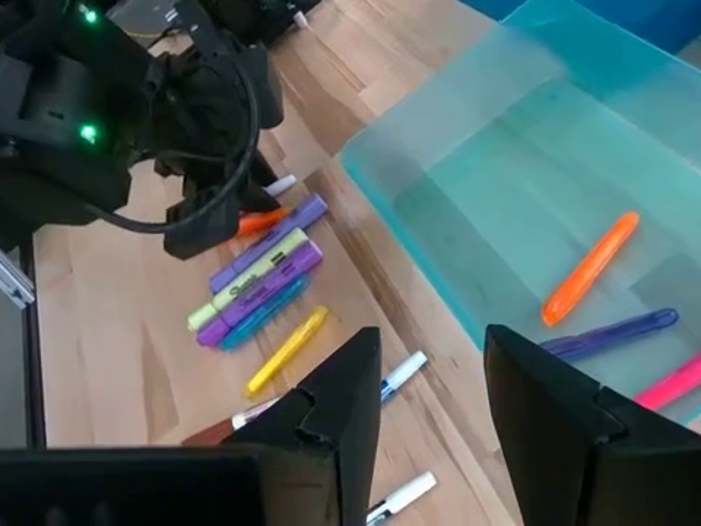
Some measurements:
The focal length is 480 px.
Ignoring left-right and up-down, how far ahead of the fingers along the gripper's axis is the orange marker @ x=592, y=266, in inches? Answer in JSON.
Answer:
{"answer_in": 6.7}
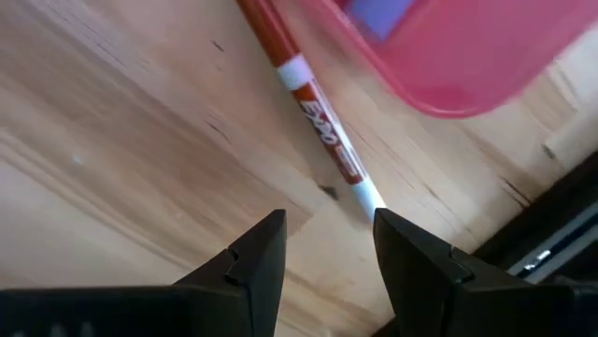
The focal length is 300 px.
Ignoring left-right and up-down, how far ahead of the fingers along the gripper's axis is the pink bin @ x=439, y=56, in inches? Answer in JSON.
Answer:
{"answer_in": 1.5}
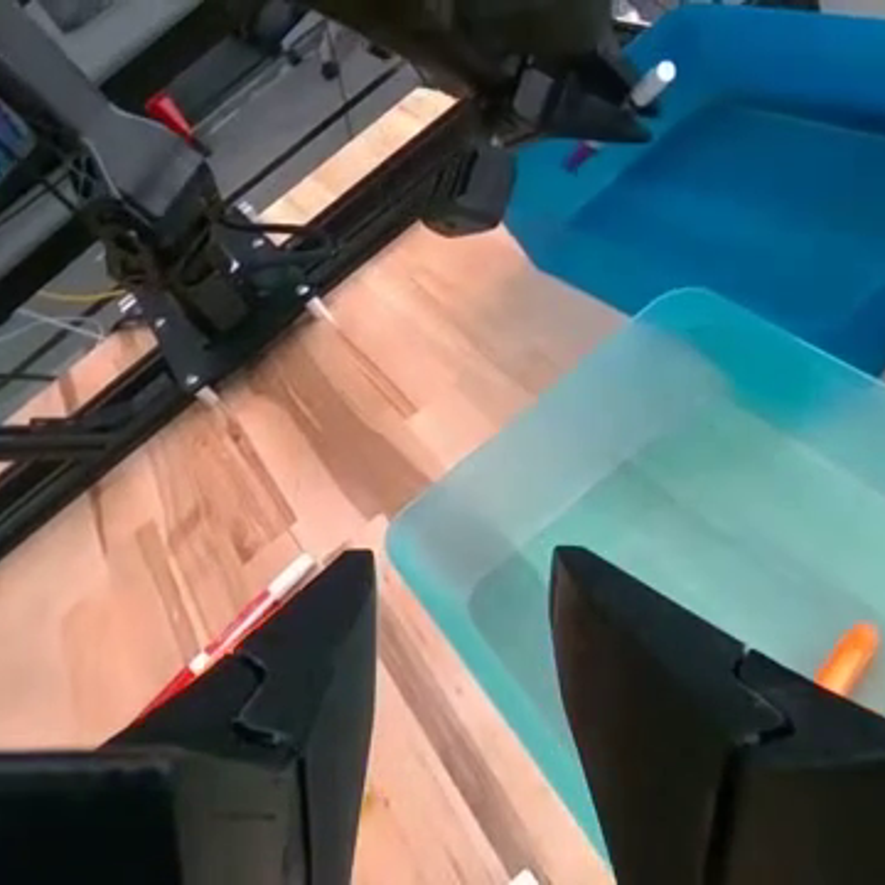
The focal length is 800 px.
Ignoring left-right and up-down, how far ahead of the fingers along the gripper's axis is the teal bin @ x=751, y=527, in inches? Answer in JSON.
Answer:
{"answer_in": 8.6}
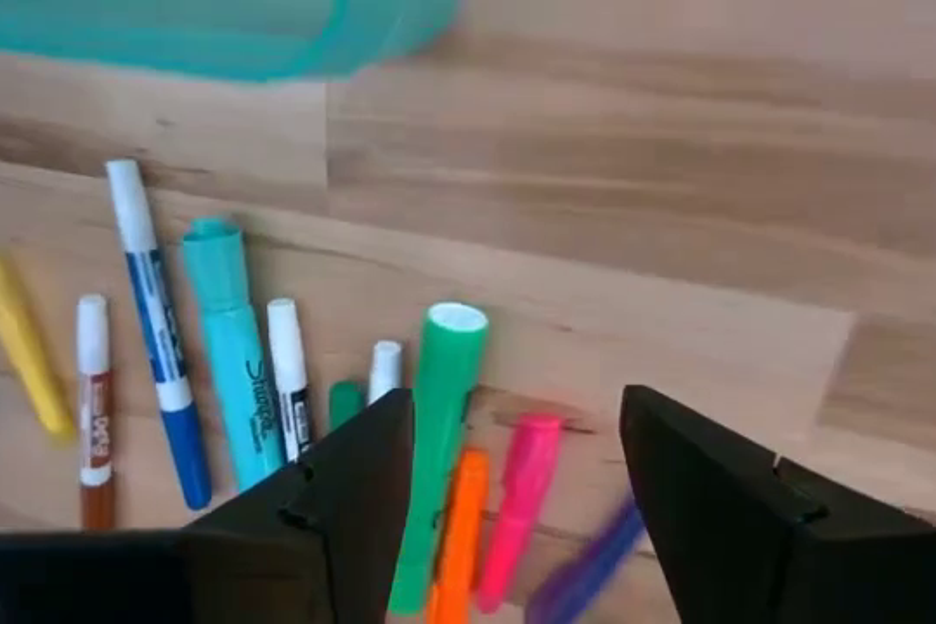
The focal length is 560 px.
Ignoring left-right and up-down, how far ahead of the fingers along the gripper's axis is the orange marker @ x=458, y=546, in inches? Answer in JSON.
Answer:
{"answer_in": 2.1}
